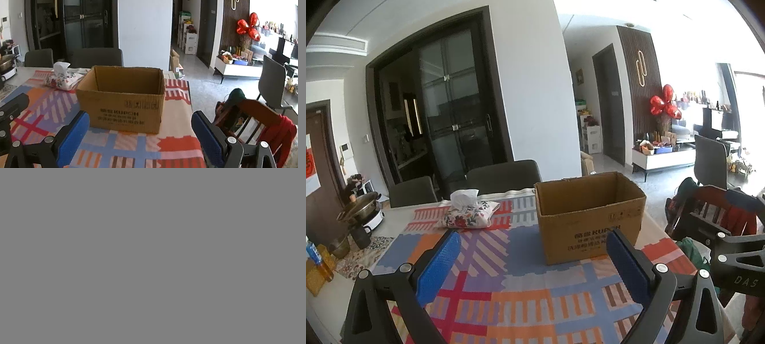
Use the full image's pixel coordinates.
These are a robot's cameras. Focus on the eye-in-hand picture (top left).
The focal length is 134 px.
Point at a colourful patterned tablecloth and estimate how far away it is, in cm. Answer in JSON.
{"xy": [130, 161], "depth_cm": 27.9}
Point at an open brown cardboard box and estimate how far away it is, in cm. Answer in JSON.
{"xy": [121, 97], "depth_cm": 30.5}
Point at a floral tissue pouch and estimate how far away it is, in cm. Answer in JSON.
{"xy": [63, 78], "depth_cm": 55.3}
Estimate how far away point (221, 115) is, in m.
0.449
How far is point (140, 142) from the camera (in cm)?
33.6
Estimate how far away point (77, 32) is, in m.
1.565
